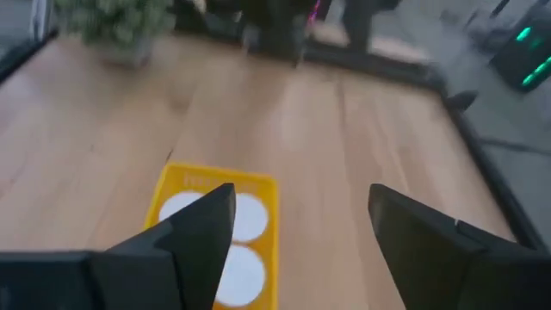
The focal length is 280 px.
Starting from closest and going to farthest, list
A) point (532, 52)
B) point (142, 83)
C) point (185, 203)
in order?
point (185, 203) < point (142, 83) < point (532, 52)

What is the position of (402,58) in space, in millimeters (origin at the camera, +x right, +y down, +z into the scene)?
(285, -211, 619)

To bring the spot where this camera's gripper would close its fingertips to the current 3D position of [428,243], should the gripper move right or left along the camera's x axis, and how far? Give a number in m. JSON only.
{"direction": "right", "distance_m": 0.029}

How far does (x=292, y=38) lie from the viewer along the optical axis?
529 mm

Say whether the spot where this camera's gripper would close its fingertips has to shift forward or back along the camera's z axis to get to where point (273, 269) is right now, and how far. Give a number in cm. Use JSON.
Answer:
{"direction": "forward", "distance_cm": 11.3}

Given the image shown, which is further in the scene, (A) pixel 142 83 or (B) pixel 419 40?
(B) pixel 419 40

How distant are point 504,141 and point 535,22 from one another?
146.8 centimetres

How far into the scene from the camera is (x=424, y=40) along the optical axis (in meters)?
3.115

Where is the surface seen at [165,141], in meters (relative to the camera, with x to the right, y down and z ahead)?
(-0.137, -0.015, 0.351)

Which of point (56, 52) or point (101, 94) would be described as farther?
point (56, 52)

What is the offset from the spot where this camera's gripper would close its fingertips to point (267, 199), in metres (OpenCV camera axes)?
(-0.017, 0.026, 0.164)

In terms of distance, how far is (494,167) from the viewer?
17.49 inches

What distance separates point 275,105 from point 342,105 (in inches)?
4.80

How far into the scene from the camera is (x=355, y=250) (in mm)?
314

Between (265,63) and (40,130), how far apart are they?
347 millimetres

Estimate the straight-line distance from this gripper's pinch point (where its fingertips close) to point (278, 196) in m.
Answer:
0.230

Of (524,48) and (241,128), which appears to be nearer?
(241,128)

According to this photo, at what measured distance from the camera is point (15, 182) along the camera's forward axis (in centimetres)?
27.8

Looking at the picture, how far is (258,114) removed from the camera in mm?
420

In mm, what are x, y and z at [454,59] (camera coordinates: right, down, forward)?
(1914, -998, 2950)

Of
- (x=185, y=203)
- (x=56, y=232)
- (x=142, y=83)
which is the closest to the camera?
(x=185, y=203)

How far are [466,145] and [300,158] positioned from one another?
1.062 ft

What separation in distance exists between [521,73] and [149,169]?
363.1 cm

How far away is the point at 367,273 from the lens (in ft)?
0.985

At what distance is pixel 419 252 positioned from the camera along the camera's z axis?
0.244 ft

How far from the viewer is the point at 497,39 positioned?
327.8 centimetres

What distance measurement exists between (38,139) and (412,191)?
0.473m
